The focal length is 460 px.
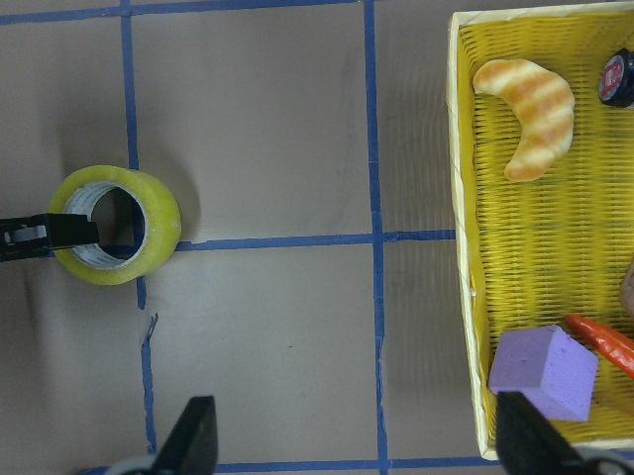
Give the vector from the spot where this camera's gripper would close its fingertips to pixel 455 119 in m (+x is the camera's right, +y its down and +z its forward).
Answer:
(0.104, -0.160, 0.229)

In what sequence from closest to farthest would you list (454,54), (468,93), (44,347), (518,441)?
(518,441)
(454,54)
(468,93)
(44,347)

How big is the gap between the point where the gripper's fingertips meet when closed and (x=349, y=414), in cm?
34.1

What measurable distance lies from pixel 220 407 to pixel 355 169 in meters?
0.284

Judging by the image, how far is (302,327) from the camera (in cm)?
47.3

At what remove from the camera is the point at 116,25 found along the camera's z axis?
45.9 cm

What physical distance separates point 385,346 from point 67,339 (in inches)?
13.11

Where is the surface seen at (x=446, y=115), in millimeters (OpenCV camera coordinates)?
(127, -123, 455)

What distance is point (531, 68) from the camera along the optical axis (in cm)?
41.3

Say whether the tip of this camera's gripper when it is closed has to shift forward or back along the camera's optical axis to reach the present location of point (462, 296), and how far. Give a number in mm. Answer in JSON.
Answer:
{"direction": "forward", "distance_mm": 231}

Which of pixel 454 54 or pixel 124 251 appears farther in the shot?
pixel 124 251

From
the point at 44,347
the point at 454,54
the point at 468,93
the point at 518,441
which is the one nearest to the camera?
the point at 518,441

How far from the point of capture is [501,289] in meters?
0.456

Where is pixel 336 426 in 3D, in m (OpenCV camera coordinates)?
(0.019, 0.195, 0.479)

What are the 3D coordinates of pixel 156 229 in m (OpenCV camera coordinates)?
(-0.147, -0.009, 0.417)

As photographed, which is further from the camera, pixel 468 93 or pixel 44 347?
pixel 44 347

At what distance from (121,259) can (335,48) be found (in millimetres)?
296

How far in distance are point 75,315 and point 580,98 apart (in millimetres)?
553

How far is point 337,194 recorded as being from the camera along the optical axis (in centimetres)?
46.3

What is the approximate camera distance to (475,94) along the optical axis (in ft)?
1.460

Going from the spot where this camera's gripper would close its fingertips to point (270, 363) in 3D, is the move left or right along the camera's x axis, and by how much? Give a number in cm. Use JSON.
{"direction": "left", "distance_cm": 6.1}

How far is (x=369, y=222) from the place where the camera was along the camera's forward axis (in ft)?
1.523

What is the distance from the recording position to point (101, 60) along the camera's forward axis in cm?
46.2

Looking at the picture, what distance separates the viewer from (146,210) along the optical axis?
0.413 m

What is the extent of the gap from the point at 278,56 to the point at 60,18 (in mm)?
224

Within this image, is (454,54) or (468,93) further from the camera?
(468,93)

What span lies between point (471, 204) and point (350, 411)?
24.3 centimetres
